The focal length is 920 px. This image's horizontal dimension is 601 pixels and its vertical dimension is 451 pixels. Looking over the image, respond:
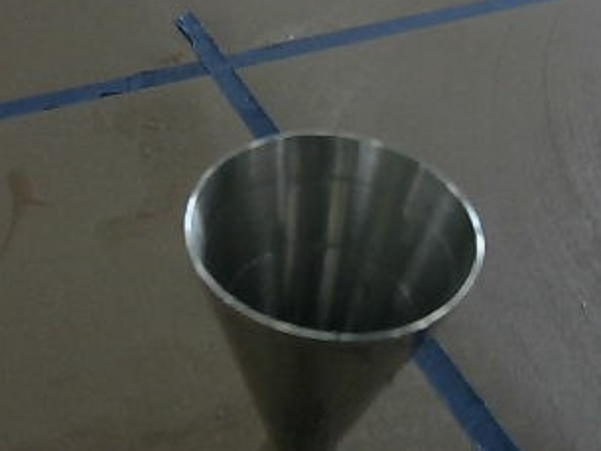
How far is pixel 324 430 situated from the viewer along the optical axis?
0.553 feet

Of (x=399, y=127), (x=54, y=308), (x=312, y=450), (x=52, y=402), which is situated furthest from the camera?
(x=399, y=127)

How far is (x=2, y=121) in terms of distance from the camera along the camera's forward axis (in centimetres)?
33.9

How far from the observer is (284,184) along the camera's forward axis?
16.4 centimetres

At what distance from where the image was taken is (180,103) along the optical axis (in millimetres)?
354

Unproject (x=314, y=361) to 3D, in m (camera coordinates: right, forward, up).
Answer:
(0.002, 0.145, -0.021)

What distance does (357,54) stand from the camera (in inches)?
15.21

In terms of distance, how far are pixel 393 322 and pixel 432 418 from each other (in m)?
0.100

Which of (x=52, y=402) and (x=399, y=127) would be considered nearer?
(x=52, y=402)

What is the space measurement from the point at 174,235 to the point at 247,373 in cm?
14.6

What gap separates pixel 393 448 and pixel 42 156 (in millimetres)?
163

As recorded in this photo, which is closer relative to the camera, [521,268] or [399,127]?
[521,268]

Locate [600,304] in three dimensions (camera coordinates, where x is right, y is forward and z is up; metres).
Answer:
(0.096, 0.294, -0.025)

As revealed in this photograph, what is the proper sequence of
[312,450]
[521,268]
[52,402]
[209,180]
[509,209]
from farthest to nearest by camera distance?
[509,209] > [521,268] > [52,402] > [312,450] > [209,180]

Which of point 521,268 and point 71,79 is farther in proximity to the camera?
point 71,79

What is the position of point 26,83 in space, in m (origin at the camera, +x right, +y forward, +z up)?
(-0.107, 0.355, 0.055)

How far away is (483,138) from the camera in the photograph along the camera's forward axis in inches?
13.84

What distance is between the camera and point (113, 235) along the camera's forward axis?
30.0 centimetres

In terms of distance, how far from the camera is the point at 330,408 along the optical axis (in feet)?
0.526

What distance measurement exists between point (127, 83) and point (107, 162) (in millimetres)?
48

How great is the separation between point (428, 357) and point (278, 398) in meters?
0.121

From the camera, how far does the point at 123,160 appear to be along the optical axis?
0.327 m

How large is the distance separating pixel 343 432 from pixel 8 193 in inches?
7.10
